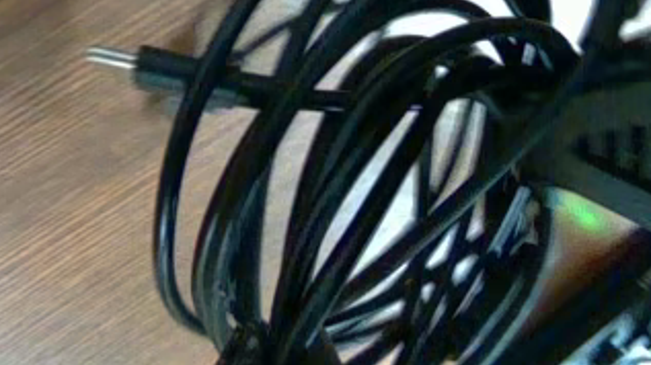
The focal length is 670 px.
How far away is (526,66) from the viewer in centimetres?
13.8

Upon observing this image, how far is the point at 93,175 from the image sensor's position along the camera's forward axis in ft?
0.706

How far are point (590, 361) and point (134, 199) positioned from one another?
308 mm

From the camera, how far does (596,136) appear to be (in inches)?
5.52

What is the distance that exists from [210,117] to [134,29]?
0.140 feet

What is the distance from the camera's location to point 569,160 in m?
0.144

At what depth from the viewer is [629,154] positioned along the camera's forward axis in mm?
138

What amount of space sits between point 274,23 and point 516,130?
10.5 cm

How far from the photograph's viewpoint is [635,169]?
138mm

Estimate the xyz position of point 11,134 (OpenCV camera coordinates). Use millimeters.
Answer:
(-94, -14, 194)

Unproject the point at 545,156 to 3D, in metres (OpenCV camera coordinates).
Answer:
(0.048, -0.006, 0.148)

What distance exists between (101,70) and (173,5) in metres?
0.030

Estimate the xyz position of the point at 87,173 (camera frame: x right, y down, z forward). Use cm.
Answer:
(-7.7, -0.3, 21.3)

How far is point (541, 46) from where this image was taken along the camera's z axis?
0.135 metres

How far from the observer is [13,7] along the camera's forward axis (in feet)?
0.574

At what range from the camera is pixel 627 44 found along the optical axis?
0.429ft

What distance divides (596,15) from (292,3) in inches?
4.25
